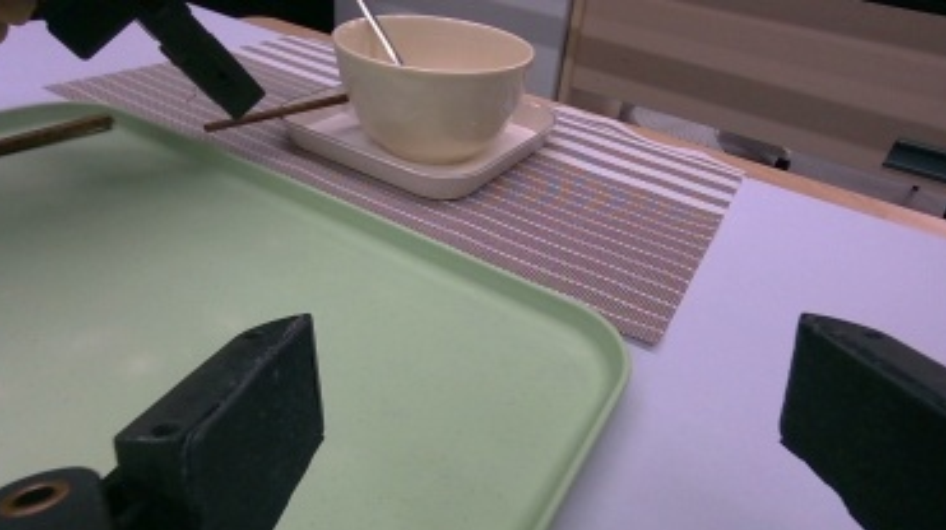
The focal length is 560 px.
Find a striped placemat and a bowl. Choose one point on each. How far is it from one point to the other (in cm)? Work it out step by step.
Striped placemat: pixel (597, 220), depth ~ 32.5 cm
Bowl: pixel (434, 105), depth ~ 30.5 cm
Difference across the image ~ 11.1 cm
Depth difference = 32.5 - 30.5 = 2.0 cm
Straight-line distance = sqrt(difference across the image**2 + depth difference**2) = sqrt(11.1**2 + 2.0**2) = 11.3 cm
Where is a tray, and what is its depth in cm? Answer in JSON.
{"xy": [146, 245], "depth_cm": 25.2}
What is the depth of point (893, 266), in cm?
32.5
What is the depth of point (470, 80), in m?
0.296
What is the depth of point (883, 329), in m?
0.274
